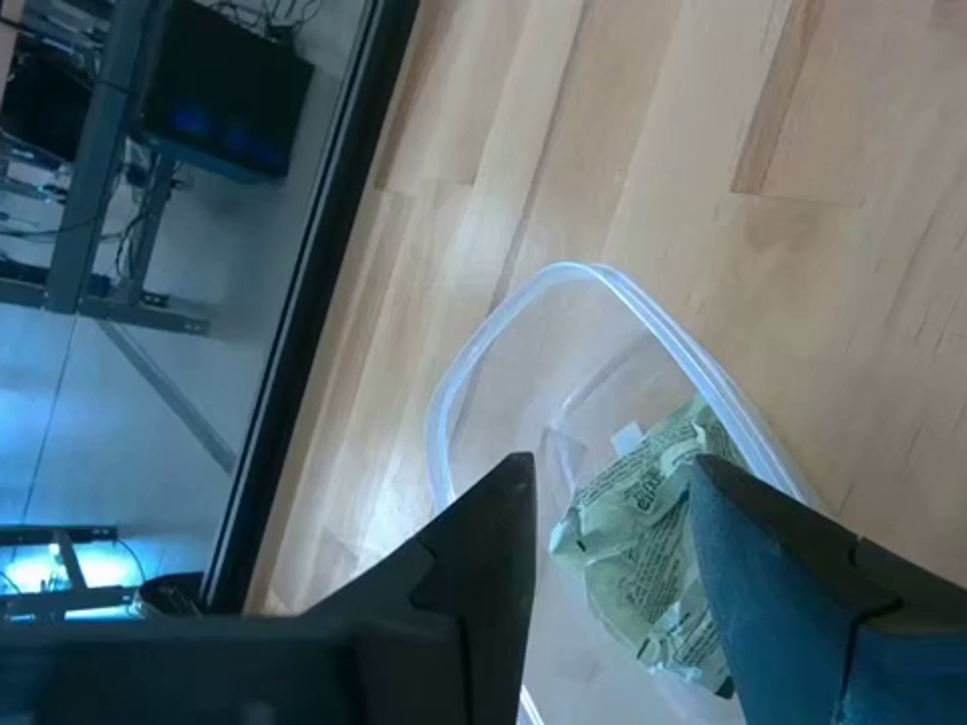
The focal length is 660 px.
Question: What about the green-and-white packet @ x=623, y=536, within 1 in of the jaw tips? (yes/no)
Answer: No

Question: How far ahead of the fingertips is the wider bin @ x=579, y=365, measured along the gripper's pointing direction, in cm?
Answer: 12.8 cm

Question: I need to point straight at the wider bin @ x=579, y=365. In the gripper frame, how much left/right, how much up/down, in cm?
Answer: Left: 0.2 cm, down: 2.5 cm

